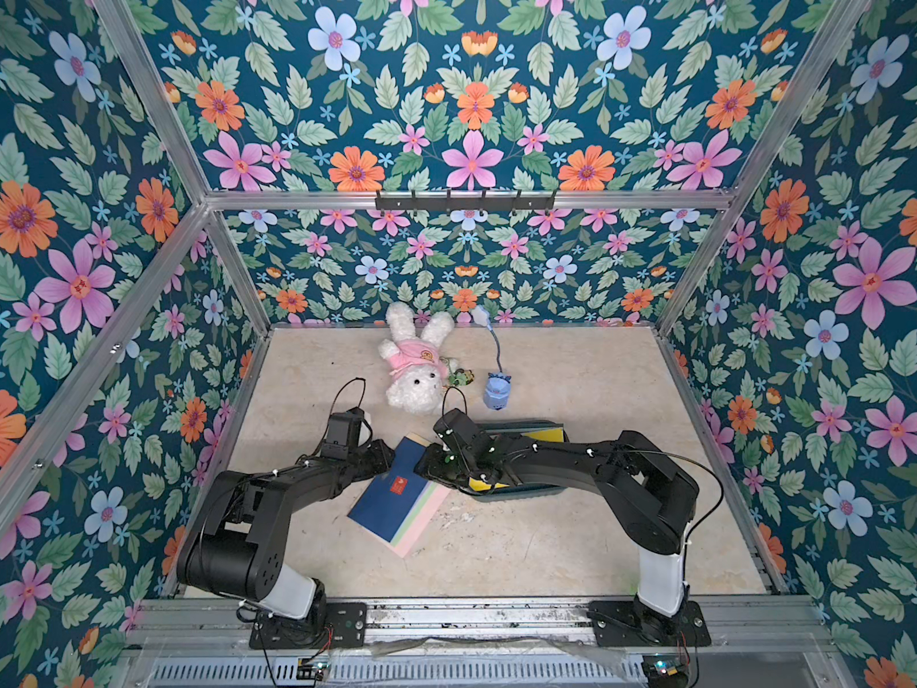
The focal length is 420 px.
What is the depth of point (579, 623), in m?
0.763
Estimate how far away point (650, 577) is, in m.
0.603
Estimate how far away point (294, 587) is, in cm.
60.2
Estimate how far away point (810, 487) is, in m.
0.788
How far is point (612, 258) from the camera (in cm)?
109.6
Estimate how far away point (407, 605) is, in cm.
78.5
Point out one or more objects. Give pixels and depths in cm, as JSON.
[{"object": "small green flower toy", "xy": [463, 378], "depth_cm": 108.4}, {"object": "dark teal storage box", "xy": [517, 429], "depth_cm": 92.2}, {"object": "aluminium base rail", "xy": [170, 644], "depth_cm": 74.3}, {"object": "white plush bunny toy", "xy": [418, 371], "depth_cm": 99.0}, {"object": "pink envelope", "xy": [438, 496], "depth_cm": 90.5}, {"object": "blue cat desk lamp", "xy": [497, 388], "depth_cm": 98.6}]
